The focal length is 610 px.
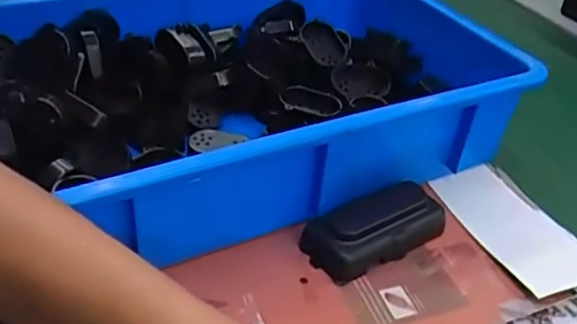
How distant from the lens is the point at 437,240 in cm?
44.5

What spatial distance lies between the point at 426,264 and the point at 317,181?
101 mm

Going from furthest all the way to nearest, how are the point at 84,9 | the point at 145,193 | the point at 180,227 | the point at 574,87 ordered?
the point at 574,87 > the point at 84,9 > the point at 180,227 > the point at 145,193

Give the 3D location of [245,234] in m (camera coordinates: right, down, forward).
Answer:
(-0.029, 0.049, 0.417)

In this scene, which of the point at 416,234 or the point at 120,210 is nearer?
the point at 120,210

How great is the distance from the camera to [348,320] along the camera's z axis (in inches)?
15.01

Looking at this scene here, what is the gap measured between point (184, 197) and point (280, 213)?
8.1cm

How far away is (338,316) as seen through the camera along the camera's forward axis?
382 millimetres

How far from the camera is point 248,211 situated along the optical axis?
0.40 meters

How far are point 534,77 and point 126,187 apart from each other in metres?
0.32

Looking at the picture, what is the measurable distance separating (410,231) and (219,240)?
0.13 meters

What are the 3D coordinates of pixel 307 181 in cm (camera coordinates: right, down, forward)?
(1.3, 1.3, 40.6)

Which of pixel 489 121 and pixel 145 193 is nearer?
pixel 145 193

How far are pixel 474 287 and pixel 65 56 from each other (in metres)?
0.36

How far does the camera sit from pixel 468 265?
0.43 m

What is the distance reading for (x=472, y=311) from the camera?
392mm

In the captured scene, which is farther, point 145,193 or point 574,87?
point 574,87

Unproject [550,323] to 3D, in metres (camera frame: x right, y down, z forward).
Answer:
(0.171, 0.106, 0.398)

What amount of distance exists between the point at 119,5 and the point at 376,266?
328 millimetres

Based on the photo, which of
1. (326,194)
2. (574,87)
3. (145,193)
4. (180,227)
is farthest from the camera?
(574,87)

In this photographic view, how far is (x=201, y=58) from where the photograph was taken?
543 mm

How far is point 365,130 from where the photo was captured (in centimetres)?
40.3

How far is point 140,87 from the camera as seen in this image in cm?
50.3
